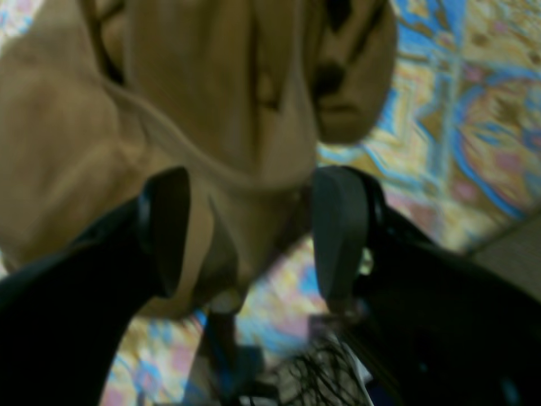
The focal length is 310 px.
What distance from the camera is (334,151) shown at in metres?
0.179

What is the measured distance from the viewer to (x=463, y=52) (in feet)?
0.625

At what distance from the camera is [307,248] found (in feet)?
0.541

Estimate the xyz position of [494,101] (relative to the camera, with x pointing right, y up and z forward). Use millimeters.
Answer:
(131, 59, 182)

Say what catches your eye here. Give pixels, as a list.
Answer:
- plain tan-brown soft cloth t-shirt [147,141]

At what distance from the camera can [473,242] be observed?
16.7cm

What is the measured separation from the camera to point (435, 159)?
17.6cm

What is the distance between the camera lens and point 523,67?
0.612ft

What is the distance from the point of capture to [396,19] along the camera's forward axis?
0.195 metres

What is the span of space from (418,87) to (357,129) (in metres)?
0.048

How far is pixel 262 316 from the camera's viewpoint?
16.0cm

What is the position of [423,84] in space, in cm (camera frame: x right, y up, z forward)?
(9.2, 7.1, 18.7)

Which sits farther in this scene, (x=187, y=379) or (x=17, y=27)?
(x=17, y=27)

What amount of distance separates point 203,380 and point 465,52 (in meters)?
0.242

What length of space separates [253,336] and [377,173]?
0.111 metres

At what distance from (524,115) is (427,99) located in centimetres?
5.5
